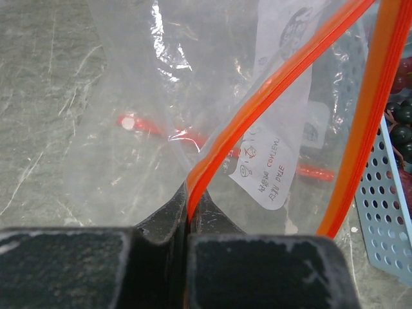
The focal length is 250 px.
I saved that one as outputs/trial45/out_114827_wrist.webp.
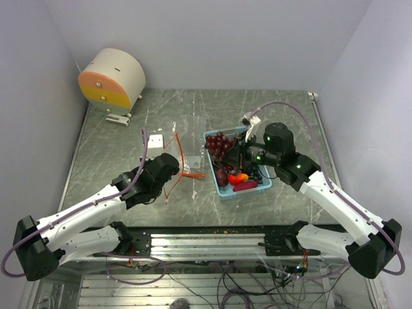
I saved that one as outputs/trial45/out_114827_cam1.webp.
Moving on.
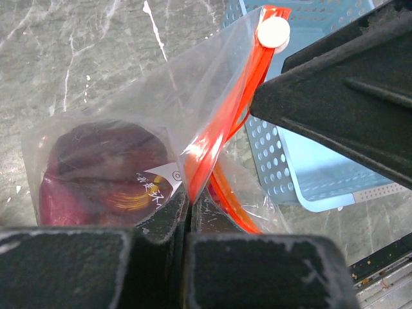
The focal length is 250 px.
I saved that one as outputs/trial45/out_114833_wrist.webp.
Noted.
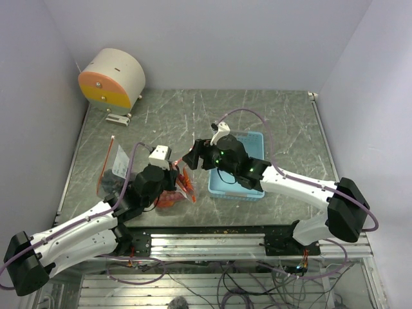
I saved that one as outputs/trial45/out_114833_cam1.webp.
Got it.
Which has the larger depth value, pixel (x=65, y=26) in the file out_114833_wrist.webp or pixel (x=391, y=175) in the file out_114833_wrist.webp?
pixel (x=65, y=26) in the file out_114833_wrist.webp
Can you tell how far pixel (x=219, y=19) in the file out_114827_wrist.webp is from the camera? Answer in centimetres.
33.6
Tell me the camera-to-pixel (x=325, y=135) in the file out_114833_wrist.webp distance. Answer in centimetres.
9.4
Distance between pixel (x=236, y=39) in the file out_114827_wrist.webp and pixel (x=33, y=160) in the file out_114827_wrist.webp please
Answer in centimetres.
29.8
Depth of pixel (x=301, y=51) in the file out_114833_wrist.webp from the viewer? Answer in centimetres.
15.8
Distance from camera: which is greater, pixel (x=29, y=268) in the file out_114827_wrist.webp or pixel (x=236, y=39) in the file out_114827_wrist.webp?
pixel (x=236, y=39) in the file out_114827_wrist.webp
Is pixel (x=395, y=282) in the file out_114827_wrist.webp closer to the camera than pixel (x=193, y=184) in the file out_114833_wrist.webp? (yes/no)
no
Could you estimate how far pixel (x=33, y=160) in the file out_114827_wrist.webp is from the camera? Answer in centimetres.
30.1
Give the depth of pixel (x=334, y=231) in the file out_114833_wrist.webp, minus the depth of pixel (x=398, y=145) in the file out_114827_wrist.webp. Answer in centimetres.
6.7
